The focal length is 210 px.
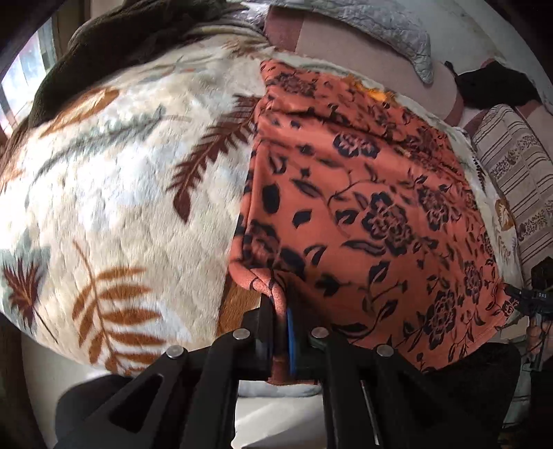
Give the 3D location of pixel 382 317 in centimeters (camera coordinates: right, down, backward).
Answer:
(8.3, 6.1, -14.0)

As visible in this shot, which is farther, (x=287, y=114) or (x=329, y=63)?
(x=329, y=63)

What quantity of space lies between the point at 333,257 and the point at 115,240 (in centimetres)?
15.6

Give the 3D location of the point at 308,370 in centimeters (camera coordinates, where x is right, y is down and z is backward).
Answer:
(1.2, 4.6, -6.3)

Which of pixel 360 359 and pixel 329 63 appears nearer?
pixel 360 359

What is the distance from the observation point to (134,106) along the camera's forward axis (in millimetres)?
170

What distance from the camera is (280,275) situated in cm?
12.8

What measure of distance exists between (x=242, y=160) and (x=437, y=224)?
0.746 feet

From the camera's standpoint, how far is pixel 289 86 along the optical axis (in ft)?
0.72

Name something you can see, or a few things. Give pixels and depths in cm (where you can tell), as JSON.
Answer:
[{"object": "dark brown cloth", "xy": [114, 45]}, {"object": "cream leaf-print blanket", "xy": [114, 193], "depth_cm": 12.9}, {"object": "striped cushion", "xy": [518, 172]}, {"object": "grey quilted pillow", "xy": [386, 31]}, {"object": "orange garment", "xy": [373, 214], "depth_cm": 17.3}]

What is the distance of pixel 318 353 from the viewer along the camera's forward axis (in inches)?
2.71

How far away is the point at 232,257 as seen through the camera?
0.13 metres

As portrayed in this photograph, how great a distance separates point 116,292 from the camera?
0.11m

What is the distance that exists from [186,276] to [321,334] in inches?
3.53

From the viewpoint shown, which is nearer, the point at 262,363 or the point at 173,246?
the point at 262,363

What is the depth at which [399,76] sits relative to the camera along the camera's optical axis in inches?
16.43

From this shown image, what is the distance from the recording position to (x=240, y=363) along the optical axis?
6.5 centimetres

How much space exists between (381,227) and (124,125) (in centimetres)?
27.3
